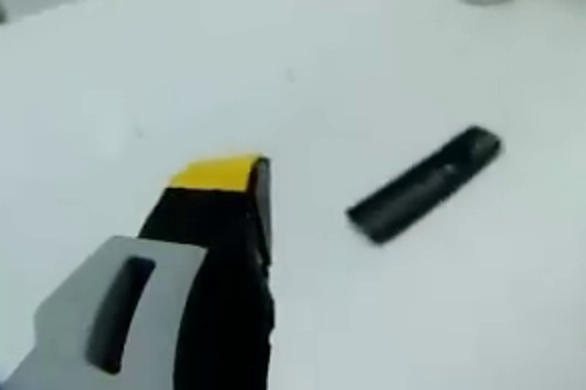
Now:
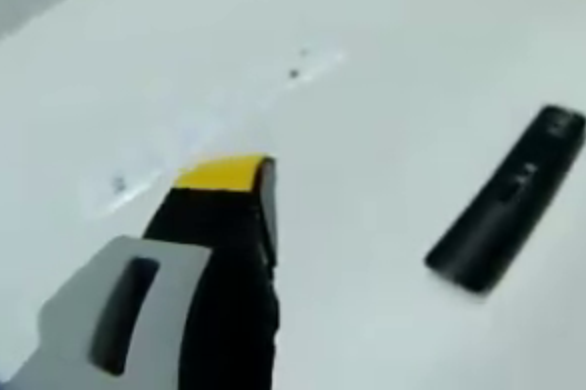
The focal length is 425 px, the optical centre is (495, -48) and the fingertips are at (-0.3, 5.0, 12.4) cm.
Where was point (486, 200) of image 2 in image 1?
[409, 181]
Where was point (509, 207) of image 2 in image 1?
[422, 189]
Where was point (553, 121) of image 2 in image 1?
[479, 139]
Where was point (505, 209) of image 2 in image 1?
[422, 190]
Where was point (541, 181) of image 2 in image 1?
[452, 177]
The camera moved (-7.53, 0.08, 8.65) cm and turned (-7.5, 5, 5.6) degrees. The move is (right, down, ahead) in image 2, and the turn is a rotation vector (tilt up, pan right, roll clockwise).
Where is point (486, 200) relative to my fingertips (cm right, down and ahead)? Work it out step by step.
Match in image 1: (409, 181)
Lens distortion: too large to triangulate
Depth ≈ 22.2 cm
Right of the camera ≈ -0.6 cm
Down from the camera ≈ 14.7 cm
From the fingertips = (right, down, depth) - fingertips = (-0.6, 14.7, 22.2) - (-0.3, 5.0, 12.4) = (-0.3, 9.7, 9.8) cm
Would the fingertips close on that exact spot? no
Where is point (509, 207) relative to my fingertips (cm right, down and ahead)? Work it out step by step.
Match in image 1: (422, 189)
Lens distortion: too large to triangulate
Depth ≈ 21.7 cm
Right of the camera ≈ 0.8 cm
Down from the camera ≈ 14.9 cm
From the fingertips = (right, down, depth) - fingertips = (0.8, 14.9, 21.7) - (-0.3, 5.0, 12.4) = (1.1, 9.9, 9.3) cm
Would the fingertips close on that exact spot? no
